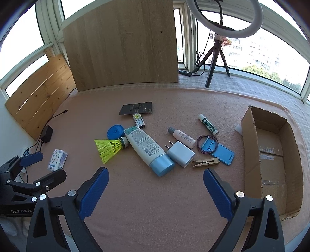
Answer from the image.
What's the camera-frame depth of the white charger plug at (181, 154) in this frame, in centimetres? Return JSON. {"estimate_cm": 22.8}
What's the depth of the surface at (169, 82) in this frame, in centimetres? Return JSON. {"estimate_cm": 43.6}
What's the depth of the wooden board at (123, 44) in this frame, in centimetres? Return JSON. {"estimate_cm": 35.4}
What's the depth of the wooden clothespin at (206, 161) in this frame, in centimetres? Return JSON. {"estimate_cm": 22.3}
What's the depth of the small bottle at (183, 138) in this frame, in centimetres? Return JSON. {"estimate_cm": 25.6}
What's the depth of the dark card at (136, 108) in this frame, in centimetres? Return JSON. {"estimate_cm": 34.6}
